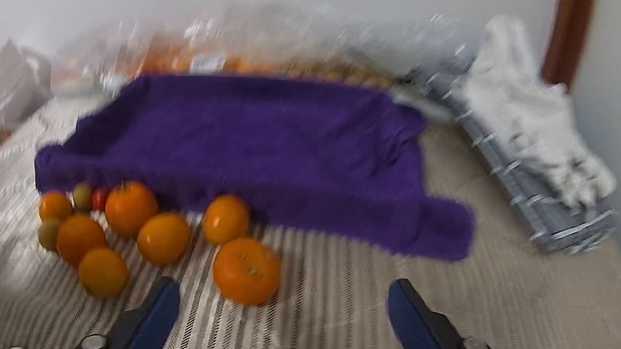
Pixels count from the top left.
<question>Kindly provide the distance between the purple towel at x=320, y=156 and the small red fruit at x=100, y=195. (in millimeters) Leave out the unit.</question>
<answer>201</answer>
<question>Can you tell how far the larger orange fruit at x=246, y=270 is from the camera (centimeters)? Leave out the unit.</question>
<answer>16.9</answer>
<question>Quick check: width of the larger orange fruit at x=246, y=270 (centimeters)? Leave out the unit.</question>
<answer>4.0</answer>
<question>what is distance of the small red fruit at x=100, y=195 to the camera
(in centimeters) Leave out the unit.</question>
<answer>22.1</answer>
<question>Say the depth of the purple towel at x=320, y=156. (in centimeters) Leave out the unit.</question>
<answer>28.6</answer>
